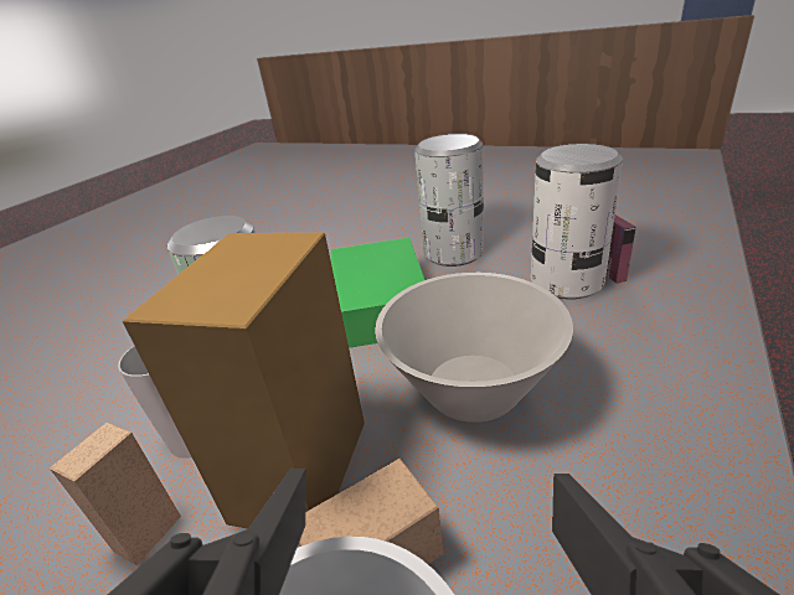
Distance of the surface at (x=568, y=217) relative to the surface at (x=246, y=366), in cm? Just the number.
29
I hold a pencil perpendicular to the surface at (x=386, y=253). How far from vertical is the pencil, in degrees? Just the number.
0
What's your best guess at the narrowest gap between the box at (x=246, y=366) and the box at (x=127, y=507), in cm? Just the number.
3
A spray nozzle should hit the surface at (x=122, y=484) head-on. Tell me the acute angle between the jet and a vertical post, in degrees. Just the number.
90
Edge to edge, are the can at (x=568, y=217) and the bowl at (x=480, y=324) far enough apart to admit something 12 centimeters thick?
No.
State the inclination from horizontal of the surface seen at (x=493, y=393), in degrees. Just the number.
64
